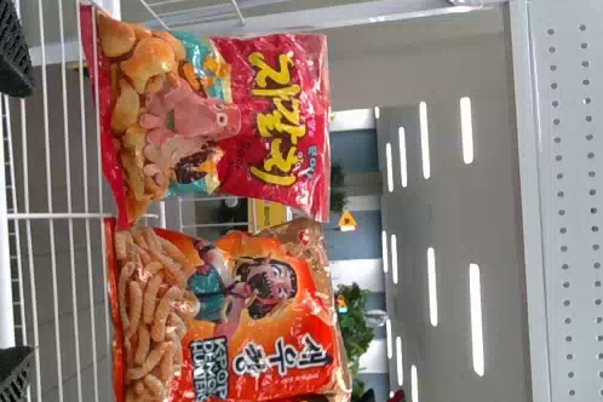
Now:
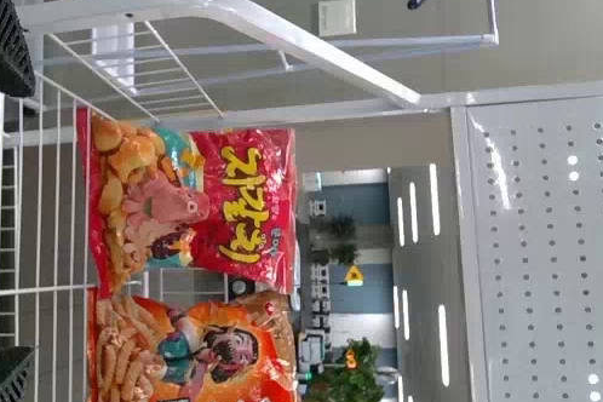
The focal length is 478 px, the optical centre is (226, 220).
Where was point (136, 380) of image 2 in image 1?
[166, 319]
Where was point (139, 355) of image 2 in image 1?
[168, 291]
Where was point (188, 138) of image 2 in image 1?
[209, 43]
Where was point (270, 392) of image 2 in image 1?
[311, 328]
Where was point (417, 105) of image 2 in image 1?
[472, 0]
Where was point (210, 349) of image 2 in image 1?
[244, 282]
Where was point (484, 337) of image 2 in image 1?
[543, 259]
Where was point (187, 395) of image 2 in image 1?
[223, 333]
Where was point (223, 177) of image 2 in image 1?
[253, 87]
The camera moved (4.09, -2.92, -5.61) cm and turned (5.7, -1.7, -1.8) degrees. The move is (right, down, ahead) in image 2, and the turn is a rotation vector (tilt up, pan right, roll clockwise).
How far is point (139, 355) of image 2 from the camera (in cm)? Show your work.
Same point in image 1: (168, 291)
Lens distortion: small
Corrected for the turn = (168, 291) rotated by (-5.7, 1.7, 1.8) degrees = (178, 338)
Shift in x = 178 − 139 = 39 px
Pixels from centre = 178 − 226 = -48 px
Depth = (focal length × move right − pixels from centre × move ahead) ÷ shift = (478 × 4.09 − (-48) × (-5.61)) ÷ 39 = (1955.02 − 269.28) ÷ 39 = 1685.74 ÷ 39 = 43.2 cm
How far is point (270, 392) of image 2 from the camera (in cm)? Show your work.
Same point in image 1: (311, 328)
Lens distortion: small
Corrected for the turn = (311, 328) rotated by (-5.7, 1.7, 1.8) degrees = (324, 383)
Shift in x = 324 − 270 = 54 px
Pixels from centre = 324 − 226 = 98 px
Depth = (focal length × move right − pixels from centre × move ahead) ÷ shift = (478 × 4.09 − 98 × (-5.61)) ÷ 54 = (1955.02 − (-549.78)) ÷ 54 = 2504.8 ÷ 54 = 46.4 cm
